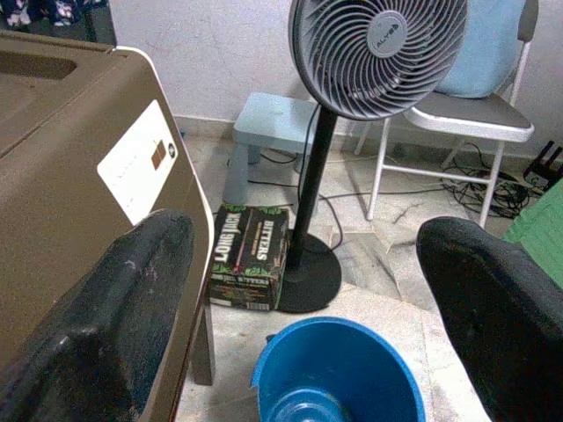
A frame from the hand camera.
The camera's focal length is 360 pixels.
The spot at pixel [47, 210] or the small pale stool at [268, 119], which one's closer?
The spot at pixel [47, 210].
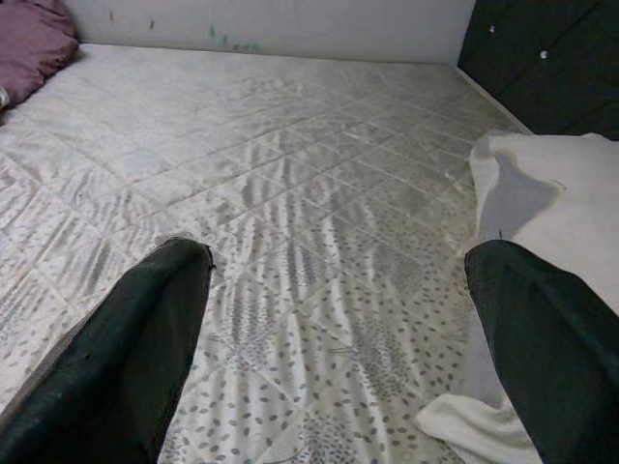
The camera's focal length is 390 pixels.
The spot at pixel [105, 222] or the pillow at [550, 193], which one's closer?
The pillow at [550, 193].
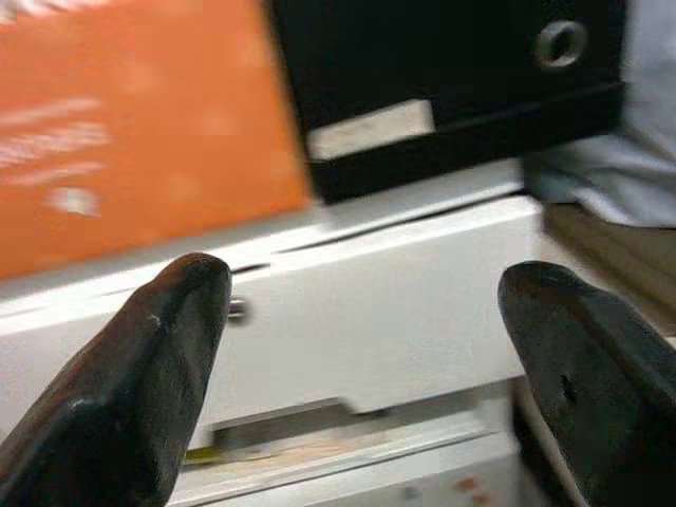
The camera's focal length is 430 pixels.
The spot at pixel [198, 133] or the spot at pixel [612, 238], which one's closer?
The spot at pixel [198, 133].
